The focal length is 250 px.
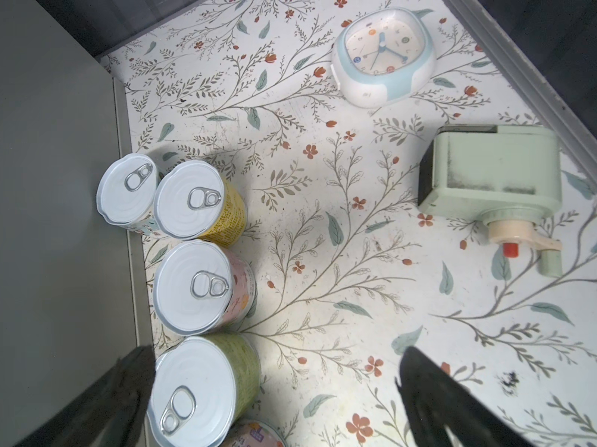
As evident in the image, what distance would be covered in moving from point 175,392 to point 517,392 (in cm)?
26.0

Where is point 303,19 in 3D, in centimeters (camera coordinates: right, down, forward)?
(0.5, -26.6, 34.5)

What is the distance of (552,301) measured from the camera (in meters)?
0.220

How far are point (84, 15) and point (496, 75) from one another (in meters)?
0.601

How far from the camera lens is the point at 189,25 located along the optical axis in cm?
38.5

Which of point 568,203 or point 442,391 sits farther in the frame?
point 568,203

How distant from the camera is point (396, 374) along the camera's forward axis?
223mm

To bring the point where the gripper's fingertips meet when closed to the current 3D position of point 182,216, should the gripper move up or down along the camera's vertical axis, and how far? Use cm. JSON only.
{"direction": "up", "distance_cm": 5.5}

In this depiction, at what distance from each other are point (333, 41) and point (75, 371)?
1.374 ft

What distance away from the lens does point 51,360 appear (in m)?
0.167

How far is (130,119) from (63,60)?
9.4 centimetres

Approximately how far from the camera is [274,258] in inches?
10.44

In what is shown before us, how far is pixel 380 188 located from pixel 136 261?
0.930 feet

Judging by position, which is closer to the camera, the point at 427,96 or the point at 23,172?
the point at 23,172

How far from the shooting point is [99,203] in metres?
0.246

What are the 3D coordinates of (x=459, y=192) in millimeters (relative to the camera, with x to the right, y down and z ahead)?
(120, -22, 200)

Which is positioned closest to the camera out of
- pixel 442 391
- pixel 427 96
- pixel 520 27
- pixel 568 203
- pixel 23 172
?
pixel 442 391

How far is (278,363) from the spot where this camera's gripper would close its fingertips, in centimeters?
16.3

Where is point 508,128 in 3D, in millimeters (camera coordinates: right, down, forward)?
(158, -68, 203)

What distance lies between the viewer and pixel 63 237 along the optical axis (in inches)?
8.03

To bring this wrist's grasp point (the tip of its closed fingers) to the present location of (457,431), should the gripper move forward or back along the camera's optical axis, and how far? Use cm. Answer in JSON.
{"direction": "back", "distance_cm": 2.2}

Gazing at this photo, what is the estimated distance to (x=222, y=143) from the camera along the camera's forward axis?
1.034 feet

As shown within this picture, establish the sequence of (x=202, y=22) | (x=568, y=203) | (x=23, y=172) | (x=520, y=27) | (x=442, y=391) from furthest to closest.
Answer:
(x=202, y=22), (x=520, y=27), (x=568, y=203), (x=23, y=172), (x=442, y=391)

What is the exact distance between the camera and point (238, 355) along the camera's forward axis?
0.210m

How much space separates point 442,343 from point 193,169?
0.265 metres

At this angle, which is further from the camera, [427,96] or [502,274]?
[427,96]

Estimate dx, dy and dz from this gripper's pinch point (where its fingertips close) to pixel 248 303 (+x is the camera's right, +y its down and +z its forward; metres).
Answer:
(-0.040, 0.025, 0.149)
